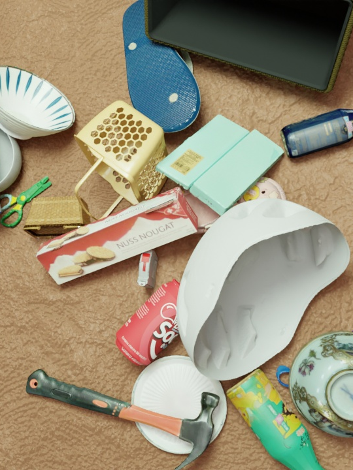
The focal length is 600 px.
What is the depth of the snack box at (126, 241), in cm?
98.9
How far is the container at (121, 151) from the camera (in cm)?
98.0
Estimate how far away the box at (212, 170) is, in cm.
96.4
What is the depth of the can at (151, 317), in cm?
98.1
